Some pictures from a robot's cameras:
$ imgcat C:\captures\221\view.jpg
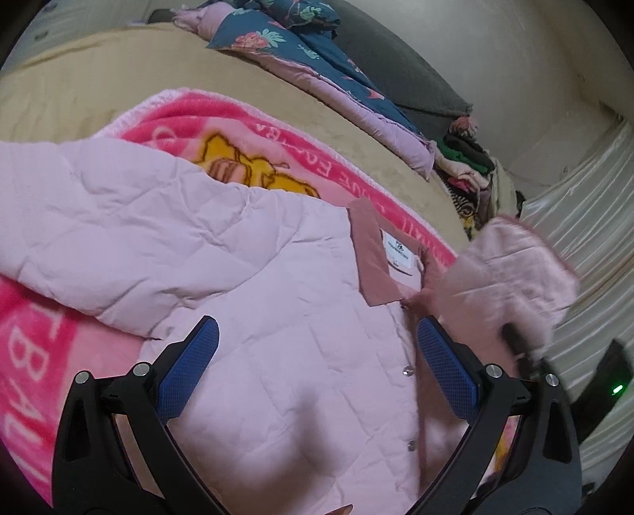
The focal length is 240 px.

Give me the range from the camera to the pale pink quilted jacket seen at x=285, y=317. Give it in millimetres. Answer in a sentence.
Relative to the camera, the pale pink quilted jacket seen at x=285, y=317 sits at a depth of 212 mm.
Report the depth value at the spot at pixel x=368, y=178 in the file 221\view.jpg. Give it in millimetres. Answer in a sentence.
The picture puts the spot at pixel x=368, y=178 in the file 221\view.jpg at a depth of 585 mm.
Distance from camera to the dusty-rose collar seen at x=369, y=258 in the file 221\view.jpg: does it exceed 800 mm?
nope
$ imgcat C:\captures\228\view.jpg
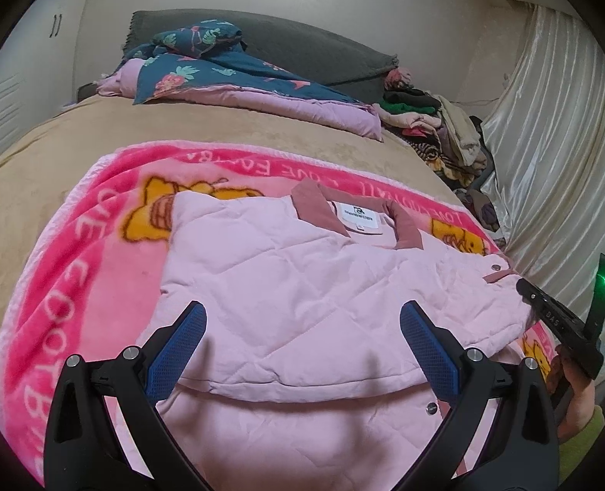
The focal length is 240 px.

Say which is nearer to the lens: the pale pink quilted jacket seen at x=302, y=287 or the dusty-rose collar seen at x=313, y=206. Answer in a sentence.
Comparing the pale pink quilted jacket seen at x=302, y=287 with the dusty-rose collar seen at x=313, y=206, the nearer to the camera is the pale pink quilted jacket.
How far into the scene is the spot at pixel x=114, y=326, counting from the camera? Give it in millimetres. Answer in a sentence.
As far as I can tell, the spot at pixel x=114, y=326 is 164 mm from the camera.
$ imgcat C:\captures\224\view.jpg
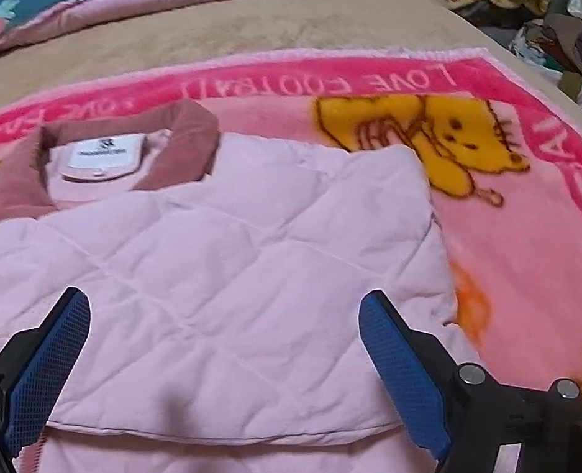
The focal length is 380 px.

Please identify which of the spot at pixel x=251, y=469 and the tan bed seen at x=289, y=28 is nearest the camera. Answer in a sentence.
Out of the spot at pixel x=251, y=469 and the tan bed seen at x=289, y=28, closest to the camera is the spot at pixel x=251, y=469.
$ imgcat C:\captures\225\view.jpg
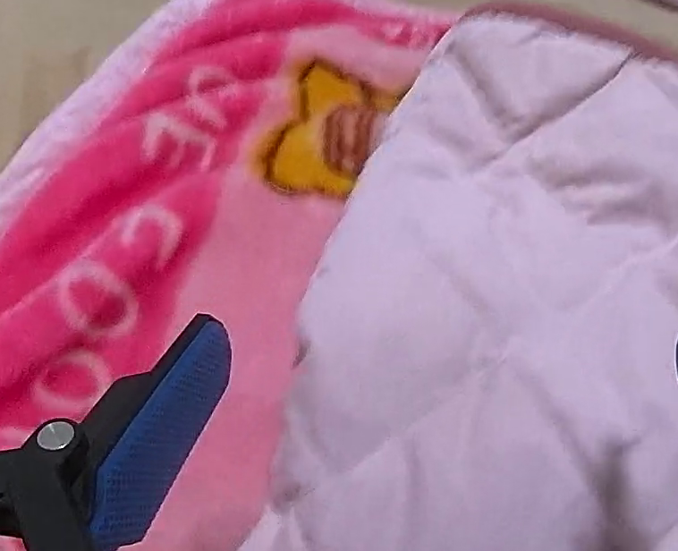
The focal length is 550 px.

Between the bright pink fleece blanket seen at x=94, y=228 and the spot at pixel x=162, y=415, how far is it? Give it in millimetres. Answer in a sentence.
Measured point to point, the spot at pixel x=162, y=415 and the bright pink fleece blanket seen at x=94, y=228 are 216 mm apart.
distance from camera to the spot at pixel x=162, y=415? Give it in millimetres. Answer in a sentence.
From the lens, the spot at pixel x=162, y=415 is about 90 mm away.
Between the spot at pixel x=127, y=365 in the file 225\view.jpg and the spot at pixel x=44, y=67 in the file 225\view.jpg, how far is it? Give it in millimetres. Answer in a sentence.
From the spot at pixel x=44, y=67 in the file 225\view.jpg to the spot at pixel x=127, y=365 in the file 225\view.jpg it is 306 mm.
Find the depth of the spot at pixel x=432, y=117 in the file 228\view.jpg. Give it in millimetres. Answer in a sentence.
The camera sees the spot at pixel x=432, y=117 in the file 228\view.jpg at a depth of 1321 mm.
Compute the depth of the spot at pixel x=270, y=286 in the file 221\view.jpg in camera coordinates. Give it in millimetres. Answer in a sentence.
Looking through the camera, the spot at pixel x=270, y=286 in the file 221\view.jpg is about 219 mm away.
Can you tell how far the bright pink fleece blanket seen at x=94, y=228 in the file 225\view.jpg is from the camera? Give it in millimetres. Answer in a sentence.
The range from the camera to the bright pink fleece blanket seen at x=94, y=228 in the file 225\view.jpg is 276 mm.
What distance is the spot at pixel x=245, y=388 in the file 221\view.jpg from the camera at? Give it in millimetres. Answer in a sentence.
The spot at pixel x=245, y=388 in the file 221\view.jpg has a depth from the camera of 151 mm.
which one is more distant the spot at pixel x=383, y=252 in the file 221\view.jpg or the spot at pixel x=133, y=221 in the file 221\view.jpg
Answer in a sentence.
Of the spot at pixel x=383, y=252 in the file 221\view.jpg and the spot at pixel x=133, y=221 in the file 221\view.jpg, the one with the larger depth is the spot at pixel x=383, y=252 in the file 221\view.jpg.
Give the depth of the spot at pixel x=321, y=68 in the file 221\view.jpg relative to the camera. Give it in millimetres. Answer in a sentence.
Relative to the camera, the spot at pixel x=321, y=68 in the file 221\view.jpg sits at a depth of 821 mm.
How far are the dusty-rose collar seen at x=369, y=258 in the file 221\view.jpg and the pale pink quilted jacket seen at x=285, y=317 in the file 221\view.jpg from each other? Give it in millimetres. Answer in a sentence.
Measured in 3D, the distance from the dusty-rose collar seen at x=369, y=258 in the file 221\view.jpg to the pale pink quilted jacket seen at x=285, y=317 in the file 221\view.jpg is 160 mm.
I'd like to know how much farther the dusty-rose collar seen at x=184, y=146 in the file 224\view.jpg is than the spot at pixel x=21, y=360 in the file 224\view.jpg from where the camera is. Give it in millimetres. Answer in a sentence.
Along the optical axis, the dusty-rose collar seen at x=184, y=146 in the file 224\view.jpg is offset behind the spot at pixel x=21, y=360 in the file 224\view.jpg by 246 mm.
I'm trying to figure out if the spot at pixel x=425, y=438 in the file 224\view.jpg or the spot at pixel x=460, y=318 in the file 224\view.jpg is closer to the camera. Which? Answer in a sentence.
Between the spot at pixel x=460, y=318 in the file 224\view.jpg and the spot at pixel x=425, y=438 in the file 224\view.jpg, the nearer to the camera turns out to be the spot at pixel x=425, y=438 in the file 224\view.jpg.
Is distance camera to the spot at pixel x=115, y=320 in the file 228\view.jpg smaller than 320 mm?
yep
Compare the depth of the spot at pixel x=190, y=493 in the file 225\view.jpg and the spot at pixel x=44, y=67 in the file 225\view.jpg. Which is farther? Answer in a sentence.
Comparing how far the spot at pixel x=190, y=493 in the file 225\view.jpg and the spot at pixel x=44, y=67 in the file 225\view.jpg are from the camera, the farther is the spot at pixel x=44, y=67 in the file 225\view.jpg.
